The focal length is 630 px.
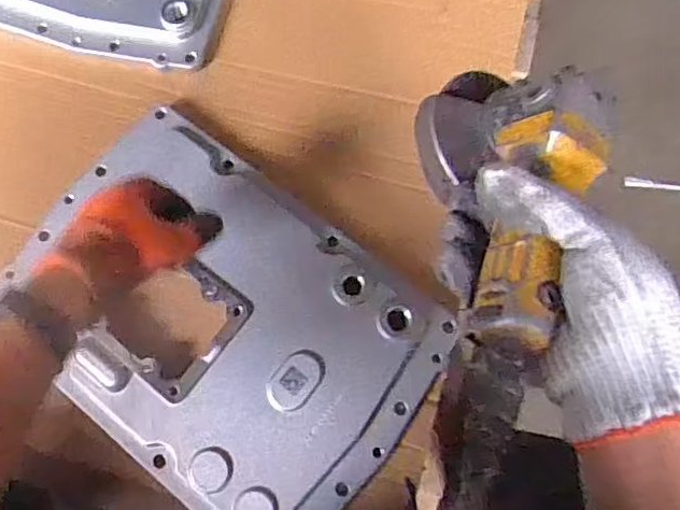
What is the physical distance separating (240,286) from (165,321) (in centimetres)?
7.7

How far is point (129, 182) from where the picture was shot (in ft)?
1.457

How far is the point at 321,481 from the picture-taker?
0.564 m

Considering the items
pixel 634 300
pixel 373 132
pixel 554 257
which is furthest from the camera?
pixel 373 132

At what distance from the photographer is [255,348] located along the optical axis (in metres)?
0.573

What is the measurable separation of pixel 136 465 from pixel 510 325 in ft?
1.290

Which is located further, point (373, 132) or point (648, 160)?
point (648, 160)

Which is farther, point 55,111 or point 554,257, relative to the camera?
point 55,111

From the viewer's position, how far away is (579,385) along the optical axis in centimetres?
31.9

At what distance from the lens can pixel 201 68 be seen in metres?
0.672

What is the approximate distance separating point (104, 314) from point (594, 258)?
424 mm

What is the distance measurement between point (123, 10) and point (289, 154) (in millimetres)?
248

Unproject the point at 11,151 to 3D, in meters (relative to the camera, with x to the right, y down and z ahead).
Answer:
(-0.362, -0.113, 0.639)

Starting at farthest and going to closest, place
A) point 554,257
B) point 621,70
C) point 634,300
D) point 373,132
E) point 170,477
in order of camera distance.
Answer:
point 621,70, point 373,132, point 170,477, point 554,257, point 634,300

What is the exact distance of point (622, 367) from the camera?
12.07 inches

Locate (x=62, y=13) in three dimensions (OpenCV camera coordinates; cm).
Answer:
(-31.5, -27.4, 66.0)

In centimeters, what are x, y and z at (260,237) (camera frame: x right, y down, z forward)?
(-7.8, -1.7, 59.3)

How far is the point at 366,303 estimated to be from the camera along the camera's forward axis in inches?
23.32

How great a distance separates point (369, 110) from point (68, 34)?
0.349 m

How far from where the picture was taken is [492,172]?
345mm

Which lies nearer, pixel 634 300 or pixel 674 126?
pixel 634 300

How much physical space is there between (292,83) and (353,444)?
366mm

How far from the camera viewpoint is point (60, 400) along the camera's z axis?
22.01 inches
